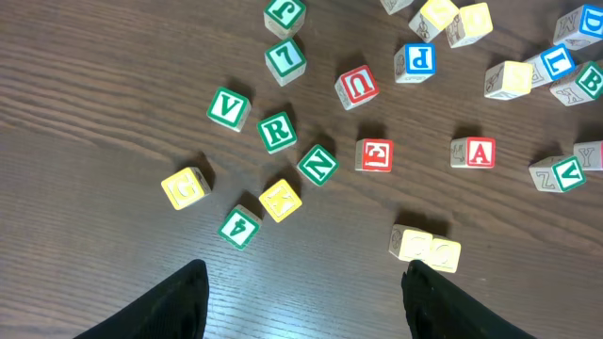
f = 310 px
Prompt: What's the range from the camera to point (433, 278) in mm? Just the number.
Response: 80

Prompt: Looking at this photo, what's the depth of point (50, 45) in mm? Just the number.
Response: 301

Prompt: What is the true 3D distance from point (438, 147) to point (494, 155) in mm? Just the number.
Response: 52

